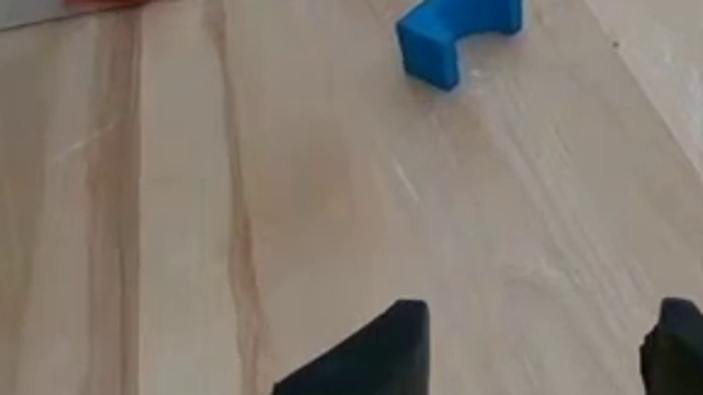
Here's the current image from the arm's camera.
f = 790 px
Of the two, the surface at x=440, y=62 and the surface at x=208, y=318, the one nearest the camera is the surface at x=208, y=318.
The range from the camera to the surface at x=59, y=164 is 40.1 cm.
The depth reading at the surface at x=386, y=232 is 32.9 cm.
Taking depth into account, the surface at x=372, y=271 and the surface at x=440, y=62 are 11.1 cm apart.
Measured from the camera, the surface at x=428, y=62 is 37.4 cm away.
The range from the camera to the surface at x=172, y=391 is 30.1 cm.
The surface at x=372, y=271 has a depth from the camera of 31.7 cm.
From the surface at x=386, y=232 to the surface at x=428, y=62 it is 9.3 cm.
